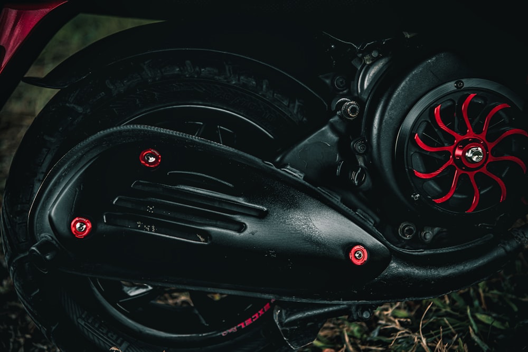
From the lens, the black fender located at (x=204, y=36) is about 83.4 centimetres away.
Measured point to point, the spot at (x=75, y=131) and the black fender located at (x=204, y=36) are 21.5 centimetres apart.
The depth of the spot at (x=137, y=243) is 78.4 centimetres.
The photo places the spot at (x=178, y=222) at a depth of 79.0 centimetres.
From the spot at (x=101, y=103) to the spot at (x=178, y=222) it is 19.4 centimetres.
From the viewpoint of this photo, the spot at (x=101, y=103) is 83.1 centimetres away.
